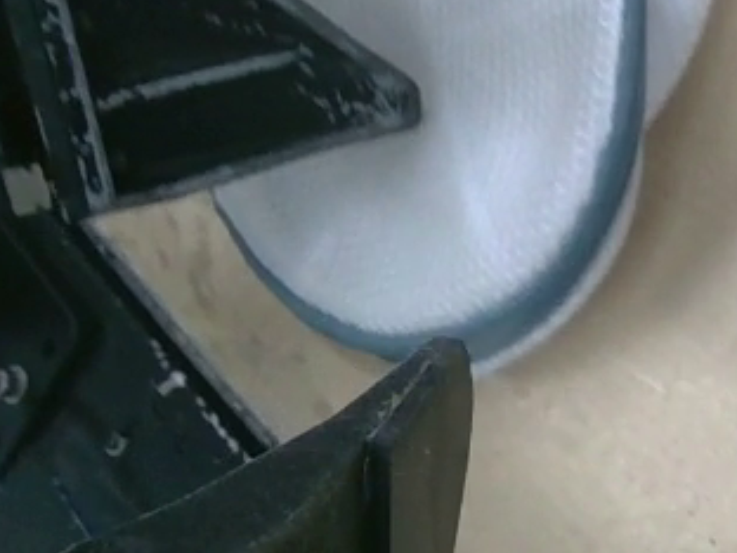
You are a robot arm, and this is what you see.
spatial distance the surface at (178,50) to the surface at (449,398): 13.0 cm.
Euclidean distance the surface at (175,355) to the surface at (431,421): 25.8 cm.
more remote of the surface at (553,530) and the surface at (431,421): The surface at (553,530).
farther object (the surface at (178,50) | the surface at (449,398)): The surface at (178,50).
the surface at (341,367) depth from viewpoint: 32.3 cm.
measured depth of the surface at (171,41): 23.4 cm.
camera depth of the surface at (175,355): 37.0 cm.
